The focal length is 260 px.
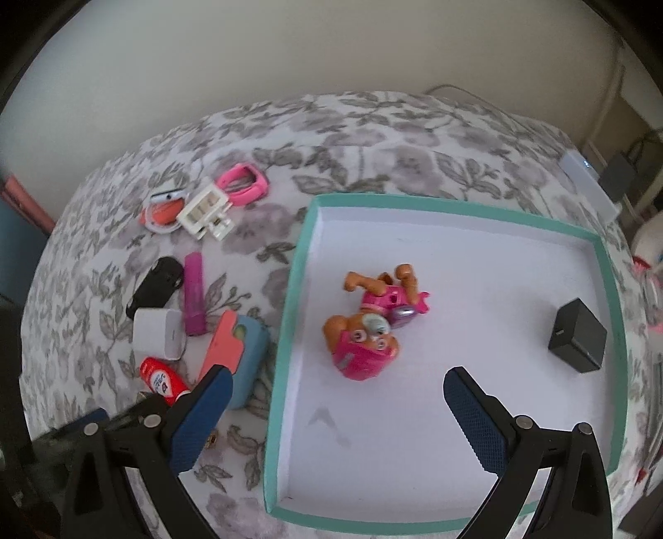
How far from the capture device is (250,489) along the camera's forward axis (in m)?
0.140

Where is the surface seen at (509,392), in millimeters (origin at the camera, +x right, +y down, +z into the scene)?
(125, 72, 143)

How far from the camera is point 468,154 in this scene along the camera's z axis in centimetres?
23.6

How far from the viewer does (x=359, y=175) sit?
23.6 centimetres

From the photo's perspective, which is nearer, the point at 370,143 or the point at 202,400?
the point at 202,400

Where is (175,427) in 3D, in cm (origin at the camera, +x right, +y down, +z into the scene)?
(-5.0, 4.2, 6.0)

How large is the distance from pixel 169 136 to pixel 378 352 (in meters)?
0.552

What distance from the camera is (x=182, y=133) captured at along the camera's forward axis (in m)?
0.354

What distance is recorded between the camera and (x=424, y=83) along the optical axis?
303 millimetres

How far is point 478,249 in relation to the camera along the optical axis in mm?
188

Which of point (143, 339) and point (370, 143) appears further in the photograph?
point (370, 143)

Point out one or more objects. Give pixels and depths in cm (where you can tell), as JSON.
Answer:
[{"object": "toy dog", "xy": [367, 328], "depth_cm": 14.2}, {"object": "tray", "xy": [605, 270]}, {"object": "black cube", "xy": [578, 342]}, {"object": "cream wall", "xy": [332, 50]}]

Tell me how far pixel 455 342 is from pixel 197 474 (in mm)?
227

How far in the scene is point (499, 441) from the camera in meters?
0.057

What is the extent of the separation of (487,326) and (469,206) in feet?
0.312

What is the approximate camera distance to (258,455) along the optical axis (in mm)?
151

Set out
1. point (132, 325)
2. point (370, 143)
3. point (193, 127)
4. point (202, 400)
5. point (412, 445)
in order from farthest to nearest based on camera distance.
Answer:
point (193, 127), point (370, 143), point (132, 325), point (412, 445), point (202, 400)

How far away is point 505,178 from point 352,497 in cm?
33.2
